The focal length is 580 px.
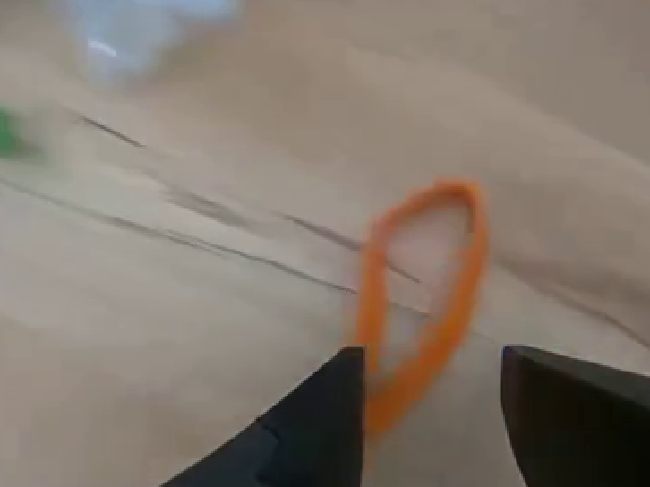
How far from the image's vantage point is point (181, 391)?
0.119 metres

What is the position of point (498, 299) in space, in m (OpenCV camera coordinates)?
(0.036, 0.012, 0.116)

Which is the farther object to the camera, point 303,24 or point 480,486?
point 303,24

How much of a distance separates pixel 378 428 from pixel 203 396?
0.036m

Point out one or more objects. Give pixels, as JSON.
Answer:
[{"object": "loose orange rubber band", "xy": [427, 283]}]

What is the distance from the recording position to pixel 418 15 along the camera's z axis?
130 mm

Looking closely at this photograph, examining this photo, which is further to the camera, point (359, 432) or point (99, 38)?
point (99, 38)

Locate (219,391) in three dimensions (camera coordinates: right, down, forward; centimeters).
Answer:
(-2.1, 3.0, 11.9)

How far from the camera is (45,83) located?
5.29 inches

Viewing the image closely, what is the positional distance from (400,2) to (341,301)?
0.068 meters

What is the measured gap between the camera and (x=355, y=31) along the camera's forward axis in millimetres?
130

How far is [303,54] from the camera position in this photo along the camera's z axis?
130mm

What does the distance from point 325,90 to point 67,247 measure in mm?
64

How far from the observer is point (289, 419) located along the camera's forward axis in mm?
73

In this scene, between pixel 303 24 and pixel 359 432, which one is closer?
pixel 359 432

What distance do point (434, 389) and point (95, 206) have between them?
0.081 meters

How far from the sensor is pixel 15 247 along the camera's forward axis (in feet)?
0.420

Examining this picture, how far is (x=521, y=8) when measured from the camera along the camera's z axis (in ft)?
0.420
